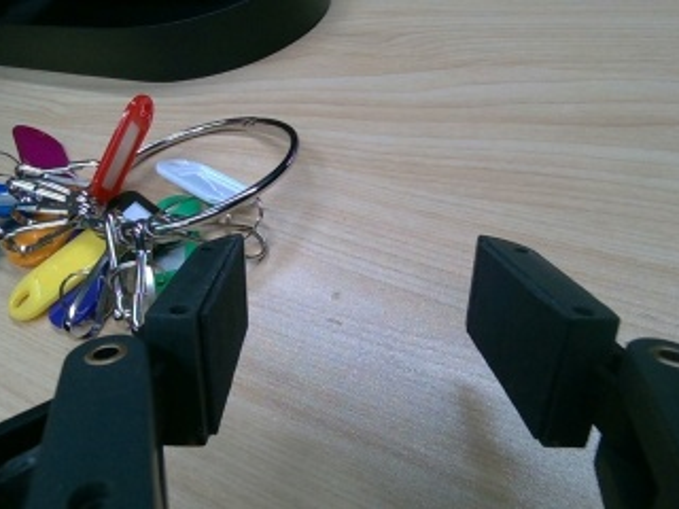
### Pick the nearer of pixel (302, 367) and pixel (134, 83).
Pixel (302, 367)

### Pick the nearer of pixel (582, 363) and pixel (450, 196).
Pixel (582, 363)

### Pick the nearer of pixel (105, 287) and pixel (147, 88).
Pixel (105, 287)

### Please report the distance between the lens and pixel (35, 291). [centimeters] A rough figure will do. Don't use digits.
Fifteen centimetres

### Distance of pixel (35, 291) relative to pixel (134, 83) in centimeters? A rough figure will do. Don't use digits.
Fifteen centimetres

